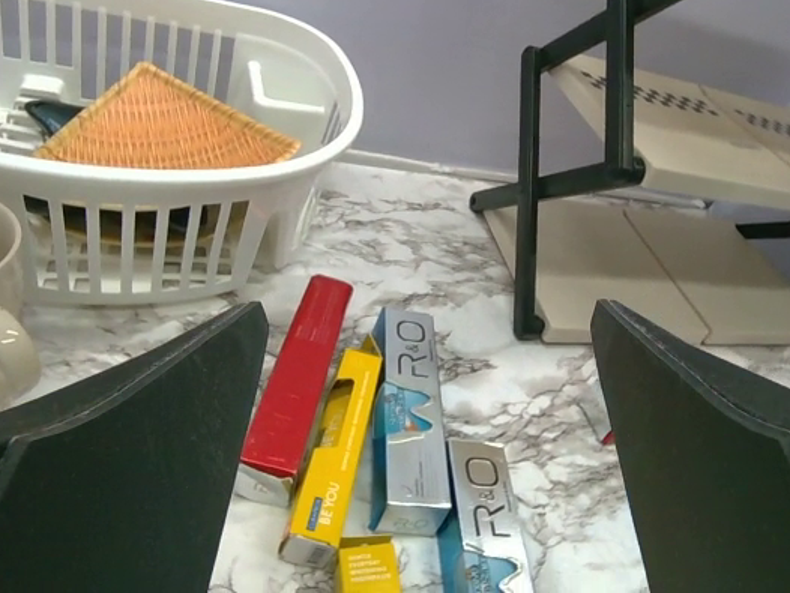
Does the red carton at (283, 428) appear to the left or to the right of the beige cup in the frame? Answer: right
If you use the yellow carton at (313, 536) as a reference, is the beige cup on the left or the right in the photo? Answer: left
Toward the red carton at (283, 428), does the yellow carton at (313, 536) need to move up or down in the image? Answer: up
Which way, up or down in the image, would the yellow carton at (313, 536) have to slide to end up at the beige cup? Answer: up
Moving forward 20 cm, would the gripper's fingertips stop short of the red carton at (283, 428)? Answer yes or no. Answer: no
